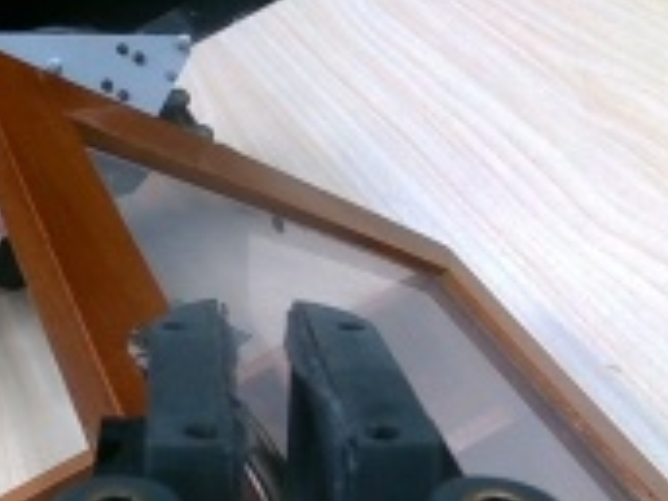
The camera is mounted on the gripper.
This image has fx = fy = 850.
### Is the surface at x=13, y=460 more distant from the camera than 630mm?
no

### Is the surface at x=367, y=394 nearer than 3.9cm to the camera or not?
no

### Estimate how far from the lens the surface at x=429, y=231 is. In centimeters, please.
41.1cm

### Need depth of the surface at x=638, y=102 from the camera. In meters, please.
0.440m

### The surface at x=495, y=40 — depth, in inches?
19.3in

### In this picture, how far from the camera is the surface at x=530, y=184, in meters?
0.419m

